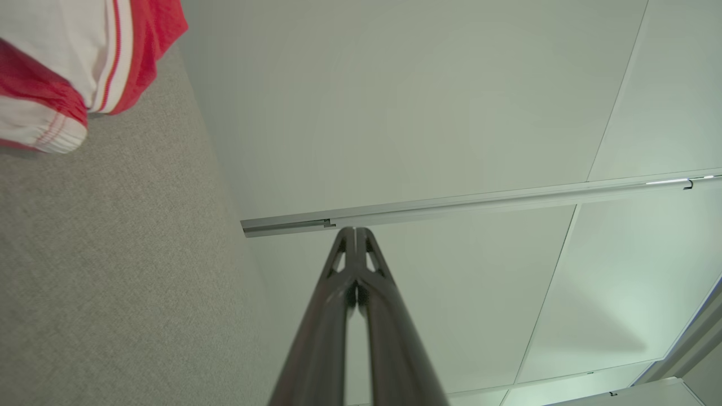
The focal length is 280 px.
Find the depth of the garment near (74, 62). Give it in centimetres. 12.7 centimetres.
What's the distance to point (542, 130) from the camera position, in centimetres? It's roughly 69.7 centimetres from the lens.
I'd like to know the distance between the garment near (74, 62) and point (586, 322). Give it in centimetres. Around 167.1 centimetres, point to point.
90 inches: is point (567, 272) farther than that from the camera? No
